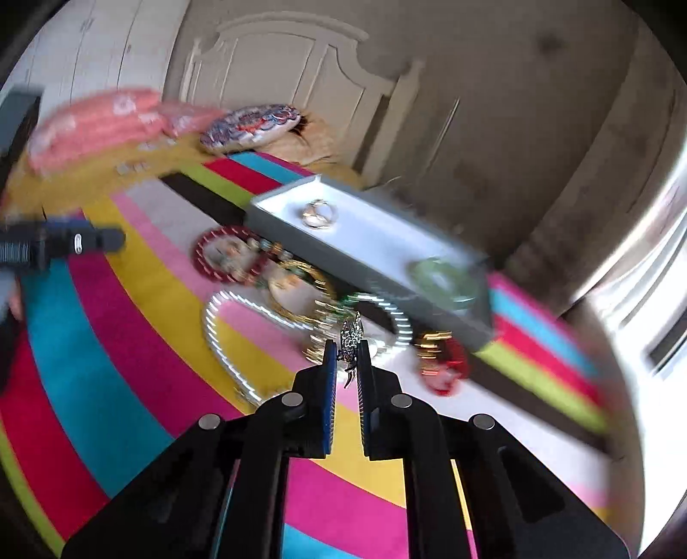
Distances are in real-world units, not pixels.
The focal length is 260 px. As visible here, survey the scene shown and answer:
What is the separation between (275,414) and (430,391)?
6.38 inches

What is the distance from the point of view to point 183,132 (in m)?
0.920

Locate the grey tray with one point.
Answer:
(365, 258)

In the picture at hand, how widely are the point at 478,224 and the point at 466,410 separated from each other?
3.185 ft

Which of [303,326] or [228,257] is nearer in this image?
[303,326]

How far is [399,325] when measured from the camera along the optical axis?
0.786ft

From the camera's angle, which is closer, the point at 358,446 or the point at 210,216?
the point at 358,446

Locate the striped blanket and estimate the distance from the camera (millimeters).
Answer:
(129, 344), 137 millimeters

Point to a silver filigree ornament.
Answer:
(351, 340)

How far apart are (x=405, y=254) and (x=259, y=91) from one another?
1289mm

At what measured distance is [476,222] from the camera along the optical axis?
0.978 meters

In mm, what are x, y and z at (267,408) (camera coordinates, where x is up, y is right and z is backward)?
(-39, -25, -74)

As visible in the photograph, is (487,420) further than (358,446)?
No

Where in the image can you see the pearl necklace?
(223, 327)

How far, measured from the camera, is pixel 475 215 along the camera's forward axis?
968mm

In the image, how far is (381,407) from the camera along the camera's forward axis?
7.9 centimetres

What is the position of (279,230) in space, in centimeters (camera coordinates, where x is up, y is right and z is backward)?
(5.4, -6.7, -25.9)

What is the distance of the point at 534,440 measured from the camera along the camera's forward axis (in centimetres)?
18.0

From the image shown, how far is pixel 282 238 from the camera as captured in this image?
0.865 ft

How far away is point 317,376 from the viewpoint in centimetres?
9.6
